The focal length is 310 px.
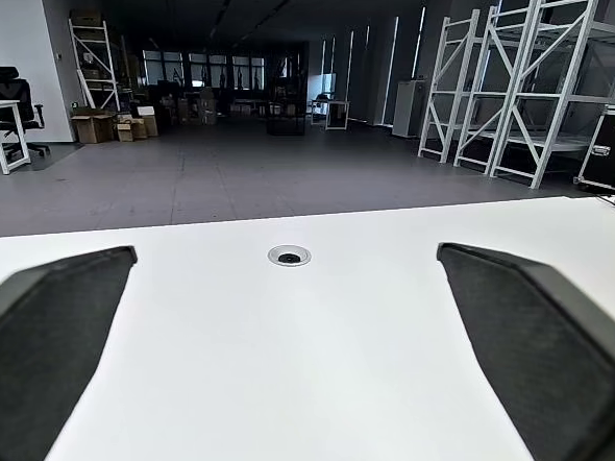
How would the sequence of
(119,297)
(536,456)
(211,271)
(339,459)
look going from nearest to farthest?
(536,456) → (119,297) → (339,459) → (211,271)

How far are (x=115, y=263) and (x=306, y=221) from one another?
50.4cm

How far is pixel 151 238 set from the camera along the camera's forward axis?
1.606 feet

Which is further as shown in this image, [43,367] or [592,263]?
[592,263]

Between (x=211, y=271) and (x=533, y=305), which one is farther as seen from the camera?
(x=211, y=271)

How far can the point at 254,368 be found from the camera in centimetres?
25.7

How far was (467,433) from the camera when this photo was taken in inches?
8.25

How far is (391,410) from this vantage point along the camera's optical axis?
0.225 meters

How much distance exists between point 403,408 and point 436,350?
81 millimetres

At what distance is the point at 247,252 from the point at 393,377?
0.275 m

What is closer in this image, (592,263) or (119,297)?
(119,297)

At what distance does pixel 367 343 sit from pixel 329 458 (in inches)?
4.58

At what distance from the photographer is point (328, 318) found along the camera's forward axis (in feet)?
1.072

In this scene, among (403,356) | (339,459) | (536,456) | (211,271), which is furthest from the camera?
(211,271)

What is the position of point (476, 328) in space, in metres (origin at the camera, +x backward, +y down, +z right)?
(-0.080, 0.025, 0.044)

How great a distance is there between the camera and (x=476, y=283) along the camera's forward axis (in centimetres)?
7.9

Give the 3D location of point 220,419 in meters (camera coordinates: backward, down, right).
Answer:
(-0.213, 0.132, -0.060)

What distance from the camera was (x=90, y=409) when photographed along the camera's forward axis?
0.215m

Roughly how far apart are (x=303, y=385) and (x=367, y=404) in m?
0.050

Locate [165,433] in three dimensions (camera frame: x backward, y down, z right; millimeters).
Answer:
(-202, 134, -94)

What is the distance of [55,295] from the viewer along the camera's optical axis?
64mm

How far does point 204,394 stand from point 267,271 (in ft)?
0.648

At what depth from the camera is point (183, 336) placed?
0.956 feet
